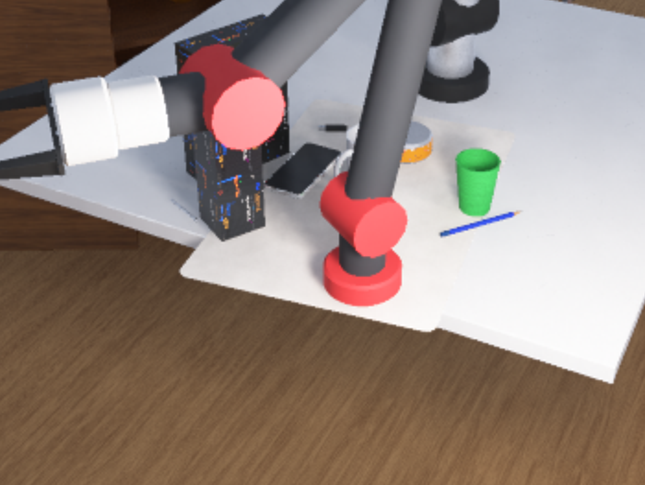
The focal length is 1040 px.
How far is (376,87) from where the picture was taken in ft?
4.059

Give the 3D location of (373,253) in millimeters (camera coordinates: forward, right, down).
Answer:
(1329, 64, 14)

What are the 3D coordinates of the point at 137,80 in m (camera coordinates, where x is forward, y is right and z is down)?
(1.035, -0.183, -0.160)

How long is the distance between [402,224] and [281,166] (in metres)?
0.360

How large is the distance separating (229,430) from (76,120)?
1335mm

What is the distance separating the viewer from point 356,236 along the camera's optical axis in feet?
4.261

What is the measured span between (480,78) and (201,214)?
0.585m

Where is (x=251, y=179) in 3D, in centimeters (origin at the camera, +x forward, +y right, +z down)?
(146.1, -9.9, -8.8)

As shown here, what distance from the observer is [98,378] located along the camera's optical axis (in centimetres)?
236.6

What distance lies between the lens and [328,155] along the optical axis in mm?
1658

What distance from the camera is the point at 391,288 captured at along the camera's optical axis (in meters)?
1.371

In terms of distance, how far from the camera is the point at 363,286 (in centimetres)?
135.4

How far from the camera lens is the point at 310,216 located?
153.9cm

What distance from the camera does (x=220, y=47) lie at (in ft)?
3.532

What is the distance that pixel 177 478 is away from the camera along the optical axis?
2.138 meters
